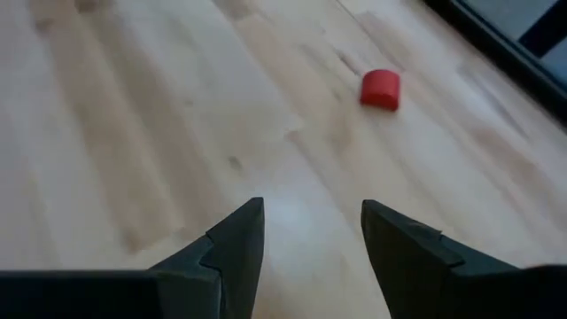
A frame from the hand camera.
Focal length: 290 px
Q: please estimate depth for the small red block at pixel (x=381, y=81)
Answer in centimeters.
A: 27.5 centimeters.
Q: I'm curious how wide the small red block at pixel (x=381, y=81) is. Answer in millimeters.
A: 36 millimeters.
